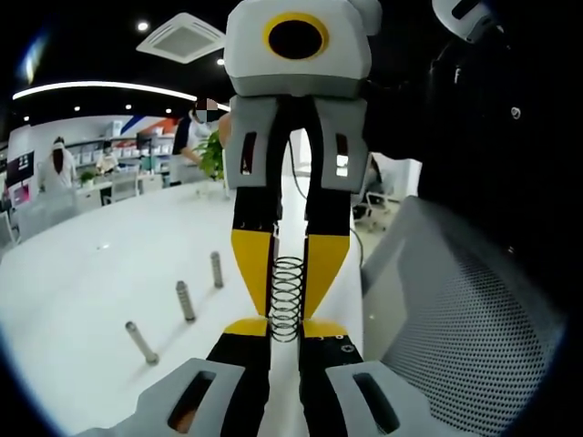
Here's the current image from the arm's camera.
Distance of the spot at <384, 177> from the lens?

3.728 m

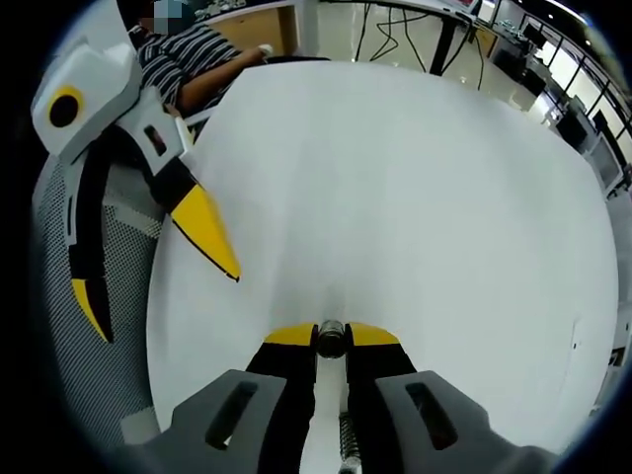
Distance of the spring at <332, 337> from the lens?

0.099 m

